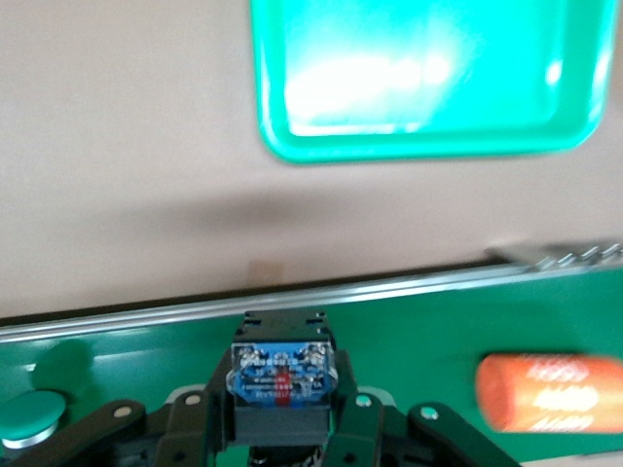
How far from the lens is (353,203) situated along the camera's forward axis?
1.005 feet

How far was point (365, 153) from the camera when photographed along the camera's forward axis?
0.906ft

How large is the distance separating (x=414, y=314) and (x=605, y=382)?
13.9cm

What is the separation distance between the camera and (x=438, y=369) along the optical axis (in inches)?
10.42

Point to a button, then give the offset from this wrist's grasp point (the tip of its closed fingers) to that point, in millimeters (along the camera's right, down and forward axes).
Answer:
[31,415], offset (-175, 60, 83)

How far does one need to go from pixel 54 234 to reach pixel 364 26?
11.48 inches

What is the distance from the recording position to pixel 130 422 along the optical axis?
0.104 metres

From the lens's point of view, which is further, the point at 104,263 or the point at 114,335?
the point at 104,263

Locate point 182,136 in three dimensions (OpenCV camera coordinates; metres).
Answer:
(-0.101, -0.076, 0.289)

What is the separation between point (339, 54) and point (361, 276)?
0.176m

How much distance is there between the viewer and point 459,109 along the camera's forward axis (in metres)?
0.293

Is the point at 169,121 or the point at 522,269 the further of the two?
the point at 169,121

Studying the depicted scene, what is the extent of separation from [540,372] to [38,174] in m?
0.396

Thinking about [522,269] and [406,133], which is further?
[406,133]

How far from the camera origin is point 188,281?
12.40 inches

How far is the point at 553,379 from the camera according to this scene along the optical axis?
252 mm

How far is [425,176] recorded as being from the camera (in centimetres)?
30.4

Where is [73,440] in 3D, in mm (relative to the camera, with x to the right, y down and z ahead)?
(-63, 54, 97)
